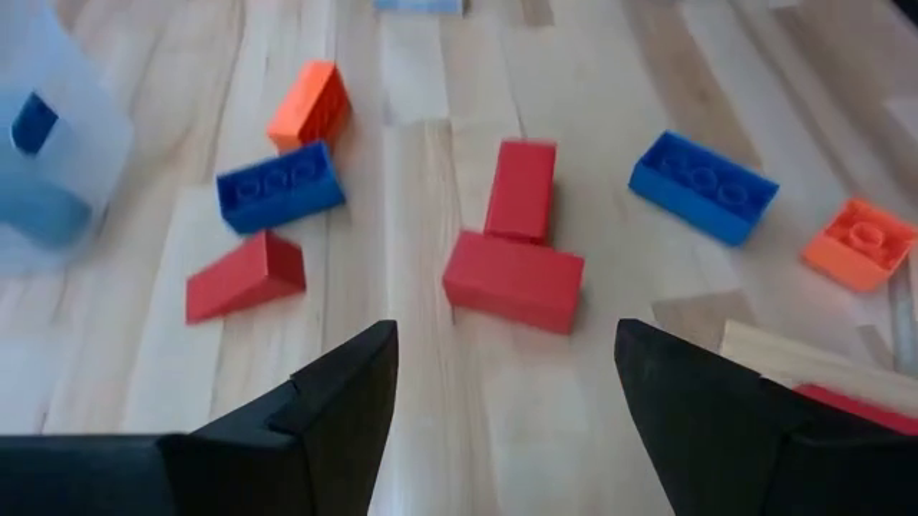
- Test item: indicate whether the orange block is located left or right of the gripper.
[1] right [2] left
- 2
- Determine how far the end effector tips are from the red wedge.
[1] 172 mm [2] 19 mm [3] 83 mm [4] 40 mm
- 1
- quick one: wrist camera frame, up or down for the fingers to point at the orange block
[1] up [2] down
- 1
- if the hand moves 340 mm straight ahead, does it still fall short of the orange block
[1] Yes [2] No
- 2
